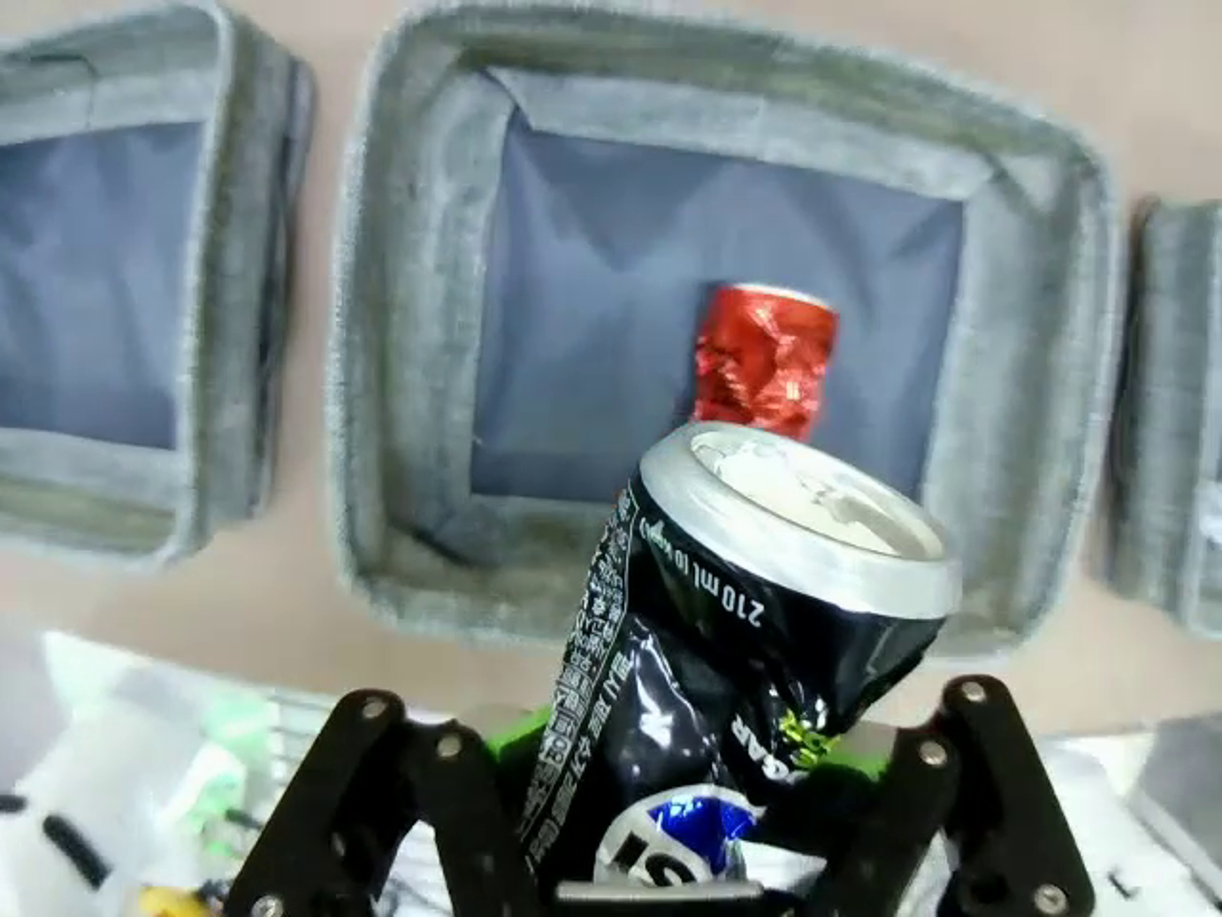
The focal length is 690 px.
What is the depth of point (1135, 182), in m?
0.279
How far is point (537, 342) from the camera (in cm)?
28.5
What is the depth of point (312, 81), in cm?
26.0
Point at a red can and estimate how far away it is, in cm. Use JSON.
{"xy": [766, 339], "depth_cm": 24.6}
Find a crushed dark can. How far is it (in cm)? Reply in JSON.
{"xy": [770, 587], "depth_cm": 8.6}
